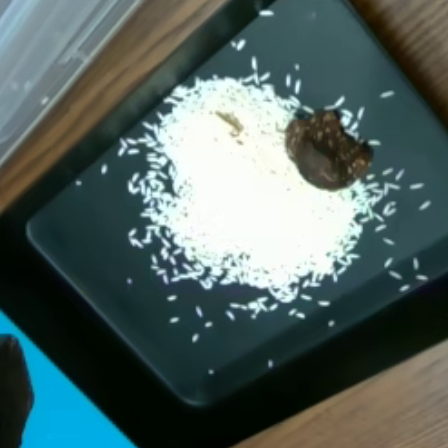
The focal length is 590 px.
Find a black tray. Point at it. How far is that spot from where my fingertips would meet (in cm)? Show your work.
Where the fingertips would meet: pixel (305, 369), depth ≈ 9.5 cm
Black tray: pixel (189, 394), depth ≈ 38.6 cm
Ahead = object depth - fingertip depth = 38.6 - 9.5 = 29.1 cm
Right of the fingertips ≈ -7.7 cm
Down from the fingertips ≈ 12.4 cm
Distance = sqrt(ahead^2 + right^2 + down^2) = sqrt(29.1^2 + (-7.7)^2 + 12.4^2) = 32.6 cm
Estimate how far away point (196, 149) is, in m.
0.318
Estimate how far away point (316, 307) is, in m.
0.340
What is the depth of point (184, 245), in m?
0.344
